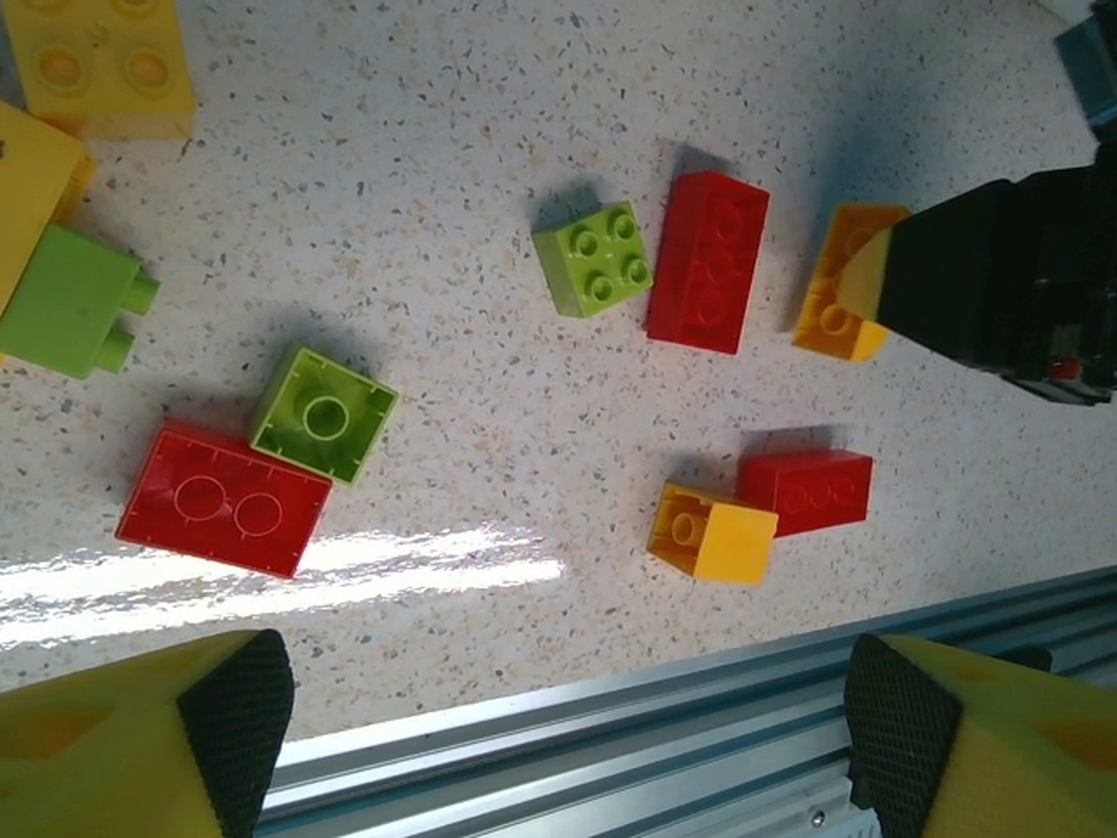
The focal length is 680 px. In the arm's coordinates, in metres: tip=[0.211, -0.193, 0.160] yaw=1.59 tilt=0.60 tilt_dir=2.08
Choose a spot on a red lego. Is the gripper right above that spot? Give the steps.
Red lego: at (212, 498)
Spot straight below the gripper: (347, 458)
Offset right in the image ≈ -0.037 m
Offset up in the image ≈ -0.006 m
Image right, in the arm's axes = (cos(yaw), sin(yaw)) = (cos(1.59), sin(1.59)) = (-0.019, 1.000)
Image up, in the arm's axes = (-sin(yaw), cos(yaw)) = (-1.000, -0.019)
Move = offset right × image right + offset up × image up = -0.037 × (-0.019, 1.000) + (-0.006) × (-1.000, -0.019) = (0.007, -0.037) m
Goal = tip + move = (0.211, -0.193) + (0.007, -0.037) = (0.218, -0.230) m
Length of the move = √(0.007² + (-0.037)²) = 0.038 m
Lined up (within 0.02 m)? 0.038 ≥ 0.02, so no
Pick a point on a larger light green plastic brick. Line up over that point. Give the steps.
Larger light green plastic brick: at (75, 287)
Spot straight below the gripper: (347, 458)
Offset right in the image ≈ -0.061 m
Offset up in the image ≈ 0.051 m
Image right, in the arm's axes = (cos(yaw), sin(yaw)) = (cos(1.59), sin(1.59)) = (-0.019, 1.000)
Image up, in the arm's axes = (-sin(yaw), cos(yaw)) = (-1.000, -0.019)
Move = offset right × image right + offset up × image up = -0.061 × (-0.019, 1.000) + 0.051 × (-1.000, -0.019) = (-0.050, -0.062) m
Goal = tip + move = (0.211, -0.193) + (-0.050, -0.062) = (0.161, -0.255) m
Length of the move = √((-0.050)² + (-0.062)²) = 0.080 m
Lined up before moving (within 0.02 m)? 0.080 ≥ 0.02, so no
